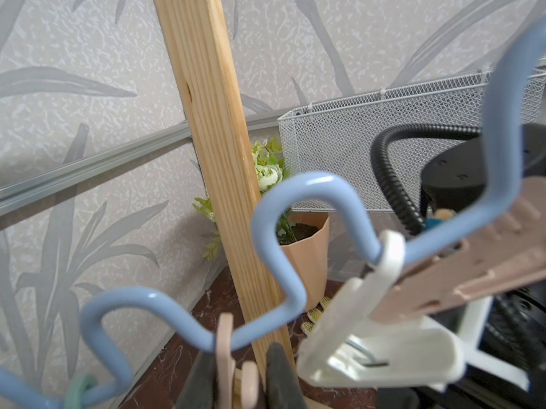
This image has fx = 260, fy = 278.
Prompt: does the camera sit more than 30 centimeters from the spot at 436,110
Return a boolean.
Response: True

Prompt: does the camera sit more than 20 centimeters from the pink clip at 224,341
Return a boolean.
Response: False

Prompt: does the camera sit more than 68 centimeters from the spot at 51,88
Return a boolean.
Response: False

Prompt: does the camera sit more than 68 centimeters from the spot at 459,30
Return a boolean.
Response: False

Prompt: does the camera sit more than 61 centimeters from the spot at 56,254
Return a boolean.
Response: False

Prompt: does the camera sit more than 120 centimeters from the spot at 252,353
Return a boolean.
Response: False

